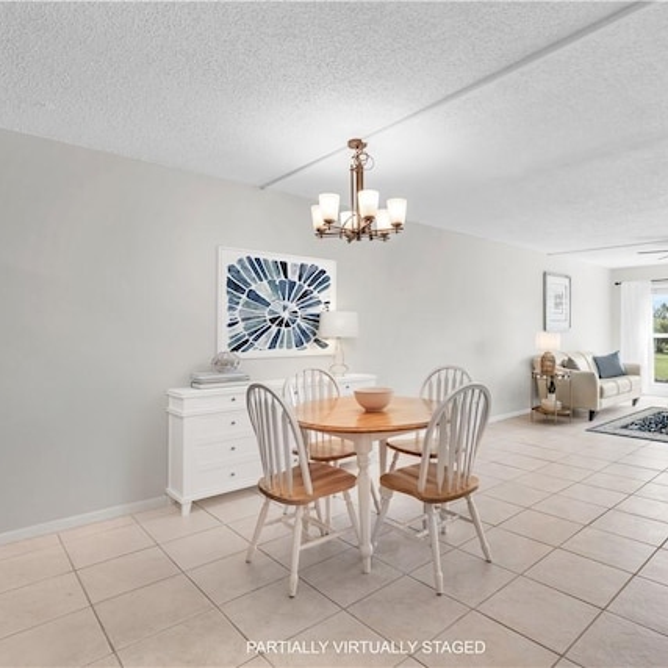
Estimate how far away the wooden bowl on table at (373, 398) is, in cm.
265.0
